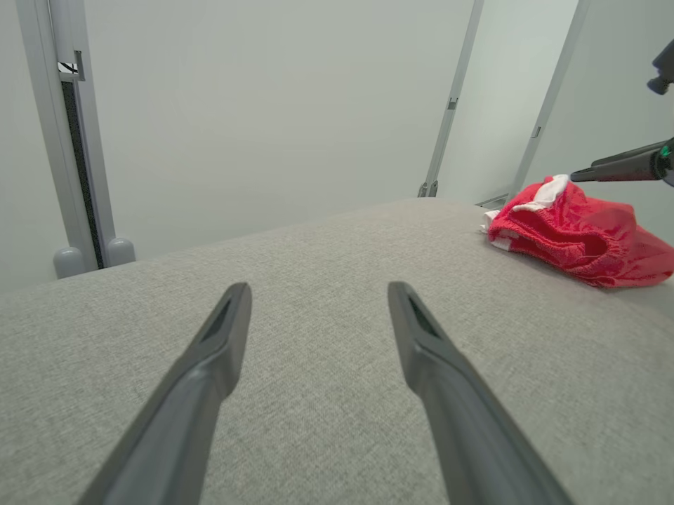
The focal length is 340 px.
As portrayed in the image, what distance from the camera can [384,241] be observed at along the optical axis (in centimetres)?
35.4

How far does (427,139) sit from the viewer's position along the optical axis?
3.523 feet

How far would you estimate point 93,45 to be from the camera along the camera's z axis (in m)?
0.423

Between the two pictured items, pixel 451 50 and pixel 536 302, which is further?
pixel 451 50

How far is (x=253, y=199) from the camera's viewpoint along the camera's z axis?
0.697 metres

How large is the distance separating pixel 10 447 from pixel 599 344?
0.330 m

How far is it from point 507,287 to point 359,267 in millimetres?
131

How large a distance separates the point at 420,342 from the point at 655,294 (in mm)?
388

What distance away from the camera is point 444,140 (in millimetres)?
1123

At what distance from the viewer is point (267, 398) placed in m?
0.150

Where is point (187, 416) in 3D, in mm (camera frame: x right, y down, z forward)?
(-27, 30, 60)

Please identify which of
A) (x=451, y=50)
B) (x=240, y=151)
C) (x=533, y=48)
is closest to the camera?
(x=240, y=151)

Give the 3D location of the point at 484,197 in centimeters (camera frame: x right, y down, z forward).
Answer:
(66.0, -24.5, 156.0)

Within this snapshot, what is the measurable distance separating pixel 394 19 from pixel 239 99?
16.86 inches

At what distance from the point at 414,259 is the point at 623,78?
859mm

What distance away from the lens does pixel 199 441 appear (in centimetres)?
6.2

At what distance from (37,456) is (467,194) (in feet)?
4.880

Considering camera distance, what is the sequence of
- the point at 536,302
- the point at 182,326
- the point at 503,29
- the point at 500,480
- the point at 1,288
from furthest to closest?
the point at 503,29 > the point at 1,288 > the point at 536,302 > the point at 182,326 > the point at 500,480

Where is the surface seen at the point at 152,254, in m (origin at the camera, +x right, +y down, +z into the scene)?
(-0.318, 0.004, 0.584)

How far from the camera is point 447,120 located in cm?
109.3

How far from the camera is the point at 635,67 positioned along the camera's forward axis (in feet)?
2.544

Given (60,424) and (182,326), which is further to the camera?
(182,326)

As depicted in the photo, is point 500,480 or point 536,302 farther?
point 536,302
